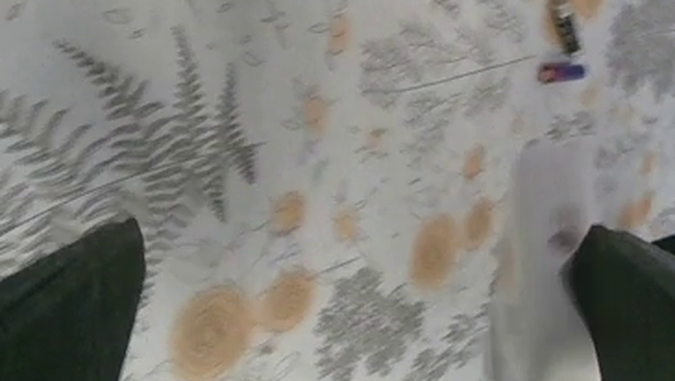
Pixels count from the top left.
Prompt: How much farther than the point at 587,309 is the point at 319,243 from the camera, in meters?
Response: 0.203 m

Prompt: What's the z-distance of the point at 169,115 from the camera, in meters?
Response: 0.278 m

Prompt: How far are the point at 566,368 and the point at 546,130 from each other, in meters?
Response: 0.348 m

Prompt: Given the point at 106,289 and the point at 98,222, return the one farther from the camera.
Response: the point at 98,222

Prompt: i need the depth for the point at 546,130
Give it in meters.
Response: 0.485 m

Prompt: How far into the scene is the point at 566,368, counting from the camera, in meters?
Response: 0.155 m

